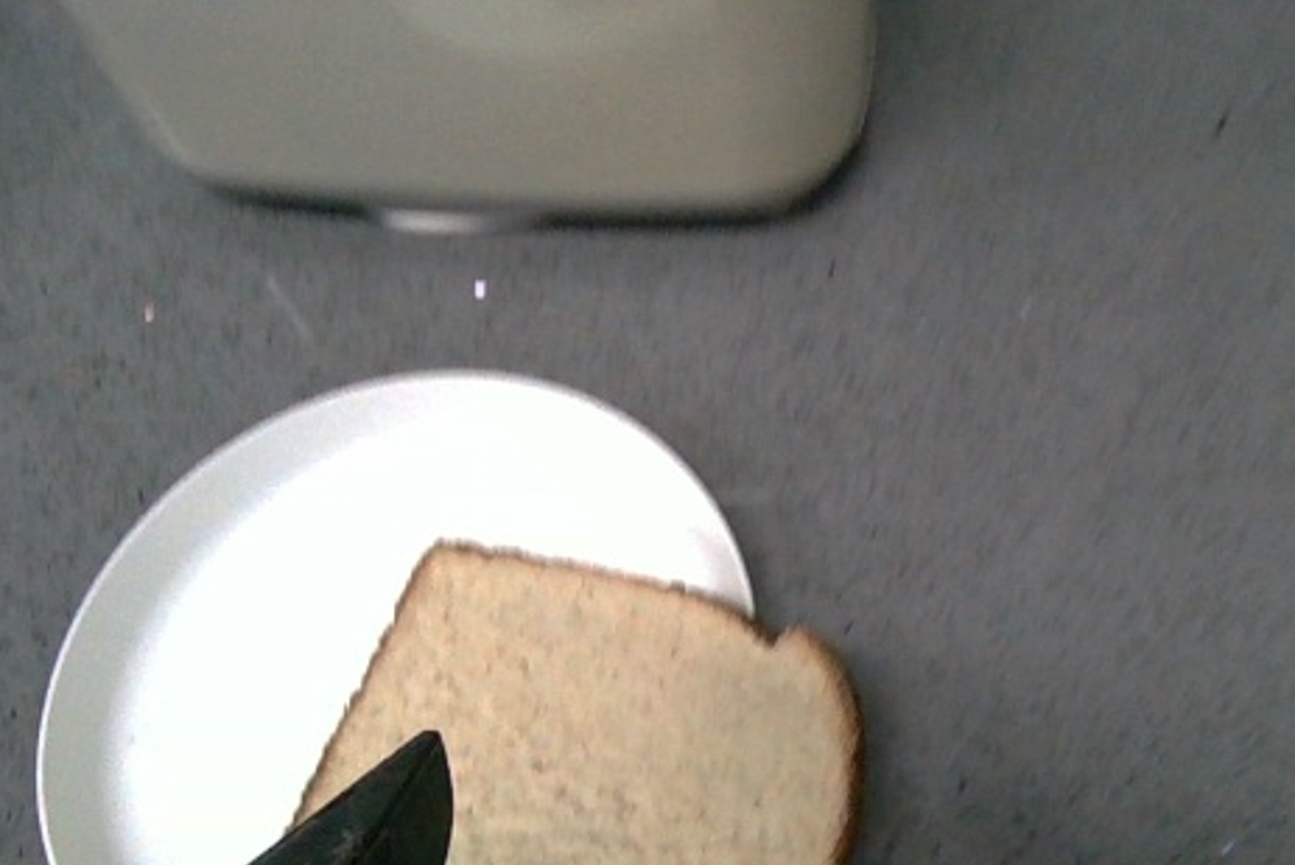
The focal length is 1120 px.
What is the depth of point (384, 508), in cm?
33.2
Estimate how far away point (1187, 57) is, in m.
0.430
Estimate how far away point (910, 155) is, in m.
0.404
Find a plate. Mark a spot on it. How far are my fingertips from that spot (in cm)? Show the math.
Where the fingertips would meet: at (886, 765), depth ≈ 10.0 cm
Plate: at (222, 639), depth ≈ 31.2 cm
Forward = object depth − fingertip depth = 31.2 − 10.0 = 21.2 cm
Right of the fingertips ≈ -17.0 cm
Down from the fingertips ≈ 1.3 cm
Distance = √(forward² + right² + down²) = √(21.2² + (-17.0)² + 1.3²) = 27.2 cm
